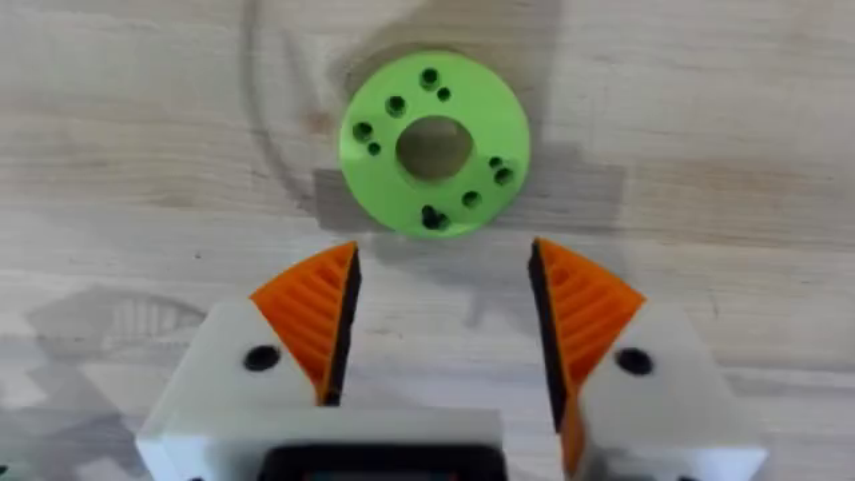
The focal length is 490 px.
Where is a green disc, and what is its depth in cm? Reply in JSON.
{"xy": [432, 84], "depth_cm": 21.7}
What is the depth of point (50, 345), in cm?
29.8
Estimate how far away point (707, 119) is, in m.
0.245
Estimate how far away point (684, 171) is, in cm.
25.7
